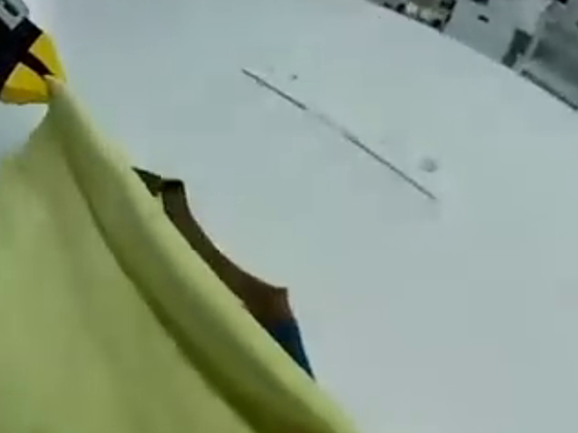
**Report the depth value at the spot at pixel (112, 227).**
18.4 cm.

**For this image, determine the depth of the spot at pixel (481, 382).**
18.3 cm.

**Pick the nearer of the spot at pixel (59, 198) and the spot at pixel (388, 430).**
The spot at pixel (388, 430).

**Please report the distance between the lens and the spot at pixel (64, 264).**
18.4 cm.

**I need to know: is the spot at pixel (403, 84) over 34 cm from the camera? (Y/N)**
Y.

**How far apart are the spot at pixel (388, 430) and the spot at pixel (112, 227) in real space, point to point?**
17.0 cm.

